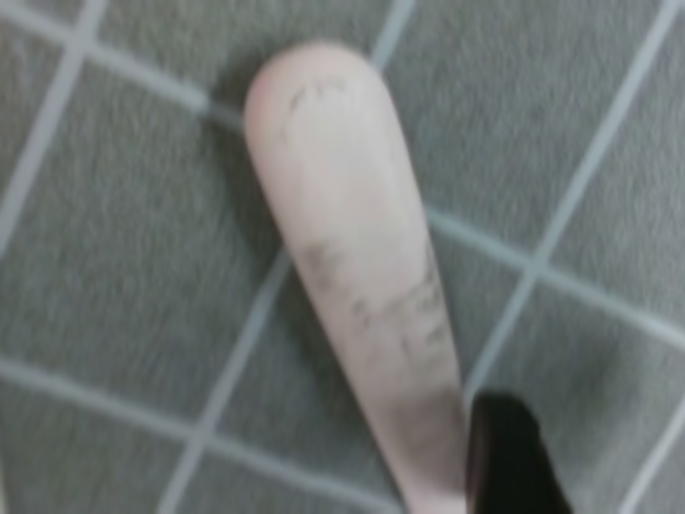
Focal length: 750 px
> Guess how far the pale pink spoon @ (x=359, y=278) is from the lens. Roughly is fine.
roughly 4 inches
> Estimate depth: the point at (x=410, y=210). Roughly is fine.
roughly 4 inches
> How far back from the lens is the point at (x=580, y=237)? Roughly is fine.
roughly 5 inches
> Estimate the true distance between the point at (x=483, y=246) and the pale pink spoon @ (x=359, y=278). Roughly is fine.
roughly 1 inch
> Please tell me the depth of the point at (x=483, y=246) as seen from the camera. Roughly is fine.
roughly 5 inches
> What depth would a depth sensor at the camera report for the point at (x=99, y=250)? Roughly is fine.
roughly 4 inches
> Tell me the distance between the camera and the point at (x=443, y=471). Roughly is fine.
roughly 5 inches
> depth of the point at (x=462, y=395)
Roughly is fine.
roughly 5 inches
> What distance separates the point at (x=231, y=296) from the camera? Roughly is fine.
roughly 5 inches
